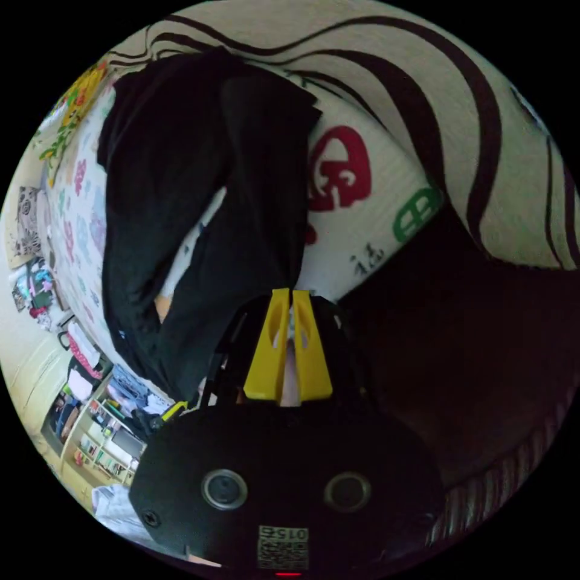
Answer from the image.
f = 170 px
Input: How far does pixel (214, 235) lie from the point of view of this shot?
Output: The distance from the camera to pixel (214, 235) comes out to 20.3 cm.
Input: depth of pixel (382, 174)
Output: Measured from the camera, pixel (382, 174) is 14.8 cm away.
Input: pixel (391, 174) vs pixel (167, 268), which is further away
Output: Measured from the camera, the farther of pixel (391, 174) and pixel (167, 268) is pixel (167, 268).
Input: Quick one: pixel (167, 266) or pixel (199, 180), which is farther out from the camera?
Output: Between pixel (199, 180) and pixel (167, 266), the one lying at greater depth is pixel (167, 266).
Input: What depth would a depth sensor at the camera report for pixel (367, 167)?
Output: From the lens, pixel (367, 167) is about 14.7 cm away.
